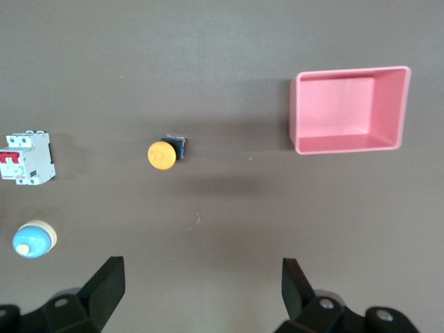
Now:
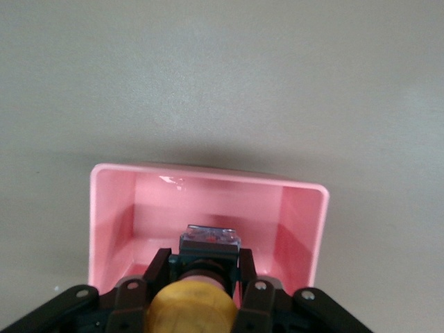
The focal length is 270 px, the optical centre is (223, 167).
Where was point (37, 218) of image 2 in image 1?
[239, 119]
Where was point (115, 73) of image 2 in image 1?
[275, 29]
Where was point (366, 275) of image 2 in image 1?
[425, 127]
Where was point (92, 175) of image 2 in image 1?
[297, 79]
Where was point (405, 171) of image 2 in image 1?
out of view
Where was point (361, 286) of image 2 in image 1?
[422, 134]
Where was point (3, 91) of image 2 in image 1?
[217, 51]
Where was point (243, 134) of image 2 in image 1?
[348, 53]
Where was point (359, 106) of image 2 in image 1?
[417, 22]
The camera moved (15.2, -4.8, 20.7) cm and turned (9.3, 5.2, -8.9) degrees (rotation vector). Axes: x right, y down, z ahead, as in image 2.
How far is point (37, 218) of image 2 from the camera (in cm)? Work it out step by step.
In image 1: (239, 119)
Lens distortion: small
Without the rotation = (239, 119) rotated by (-9.3, -5.2, 8.9) degrees = (218, 164)
Parallax in x = 218 - 37 = 181 px
Pixels from centre = 218 - 223 = -5 px
Depth = (focal length * move right - pixels from centre * move ahead) / parallax = (270 * 15.2 - (-5) * 20.7) / 181 = (4104 - (-103.5)) / 181 = 4207.5 / 181 = 23.2 cm
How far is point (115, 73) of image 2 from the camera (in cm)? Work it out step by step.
In image 1: (275, 29)
Lens distortion: small
Without the rotation = (275, 29) rotated by (-9.3, -5.2, 8.9) degrees = (263, 89)
Parallax in x = 263 - 115 = 148 px
Pixels from centre = 263 - 223 = 40 px
Depth = (focal length * move right - pixels from centre * move ahead) / parallax = (270 * 15.2 - 40 * 20.7) / 148 = (4104 - 828) / 148 = 3276 / 148 = 22.1 cm
